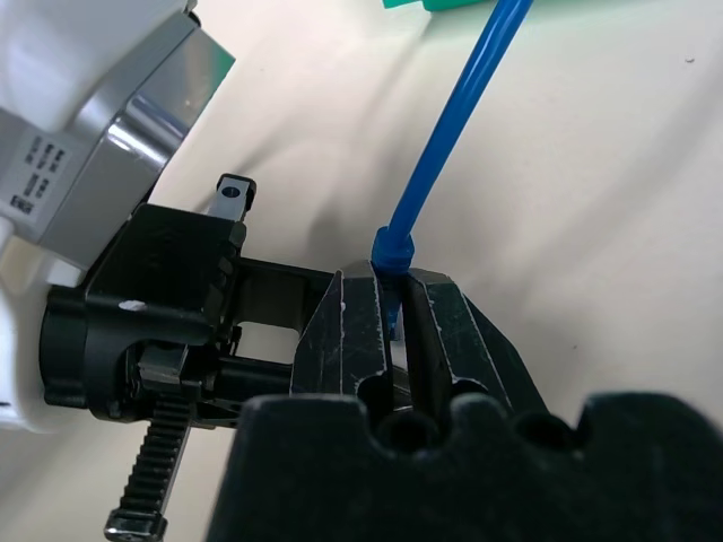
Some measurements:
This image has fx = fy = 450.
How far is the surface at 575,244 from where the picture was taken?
0.136 metres
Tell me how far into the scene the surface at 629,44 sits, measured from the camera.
0.155 metres
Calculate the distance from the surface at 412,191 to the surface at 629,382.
0.079 metres
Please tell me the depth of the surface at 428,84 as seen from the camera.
0.184 metres
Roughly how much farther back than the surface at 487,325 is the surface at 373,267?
0.035 metres
